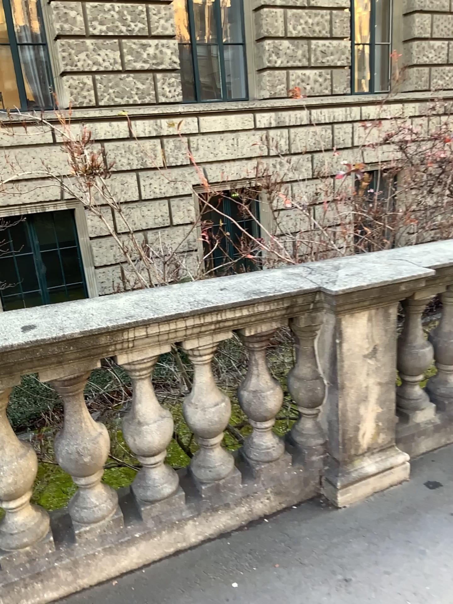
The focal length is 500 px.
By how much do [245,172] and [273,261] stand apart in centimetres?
96

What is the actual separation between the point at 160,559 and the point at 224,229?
5.40 feet

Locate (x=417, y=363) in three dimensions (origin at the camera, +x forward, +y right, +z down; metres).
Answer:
(2.47, 0.95, 0.34)

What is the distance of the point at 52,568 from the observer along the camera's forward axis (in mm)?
1812

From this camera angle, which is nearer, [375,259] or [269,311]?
[269,311]

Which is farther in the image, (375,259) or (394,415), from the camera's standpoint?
(394,415)

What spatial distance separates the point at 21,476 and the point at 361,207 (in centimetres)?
190

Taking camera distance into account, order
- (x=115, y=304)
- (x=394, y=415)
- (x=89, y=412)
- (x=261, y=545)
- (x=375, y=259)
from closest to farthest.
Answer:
(x=115, y=304)
(x=89, y=412)
(x=261, y=545)
(x=375, y=259)
(x=394, y=415)

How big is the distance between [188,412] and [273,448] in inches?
18.1

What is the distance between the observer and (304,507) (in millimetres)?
2244

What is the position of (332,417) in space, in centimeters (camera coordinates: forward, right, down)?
(219, 47, 54)

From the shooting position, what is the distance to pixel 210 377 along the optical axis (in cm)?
202

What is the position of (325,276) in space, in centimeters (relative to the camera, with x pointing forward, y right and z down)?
(201, 40, -8)

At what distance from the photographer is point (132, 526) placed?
1.93 meters

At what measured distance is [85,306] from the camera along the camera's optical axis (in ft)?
5.63

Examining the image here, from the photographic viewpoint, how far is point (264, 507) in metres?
2.18

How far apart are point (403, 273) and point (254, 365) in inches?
28.0

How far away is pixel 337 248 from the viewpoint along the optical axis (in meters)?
2.32

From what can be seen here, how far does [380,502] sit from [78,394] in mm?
1428

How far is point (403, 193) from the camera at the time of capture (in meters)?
2.73

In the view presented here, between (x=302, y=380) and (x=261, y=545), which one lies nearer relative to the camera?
(x=261, y=545)

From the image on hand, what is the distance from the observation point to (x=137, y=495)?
1.94 meters

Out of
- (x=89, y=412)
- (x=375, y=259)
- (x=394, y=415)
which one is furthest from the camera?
(x=394, y=415)
